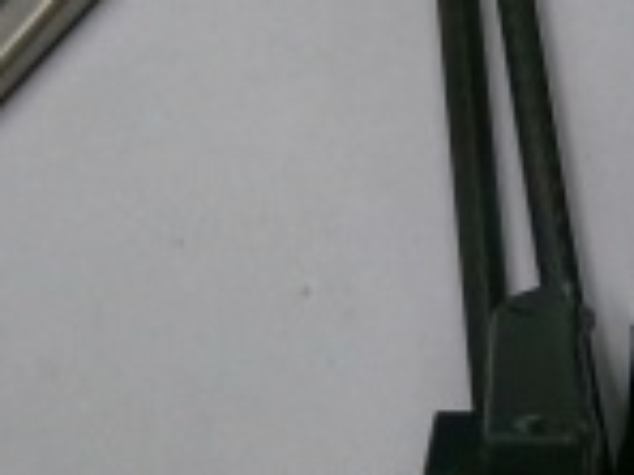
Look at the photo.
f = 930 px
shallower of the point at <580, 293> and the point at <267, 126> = The point at <580, 293>.
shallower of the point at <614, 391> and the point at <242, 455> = The point at <614, 391>.
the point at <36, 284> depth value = 14.7 centimeters.
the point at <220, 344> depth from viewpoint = 13.1 centimeters.
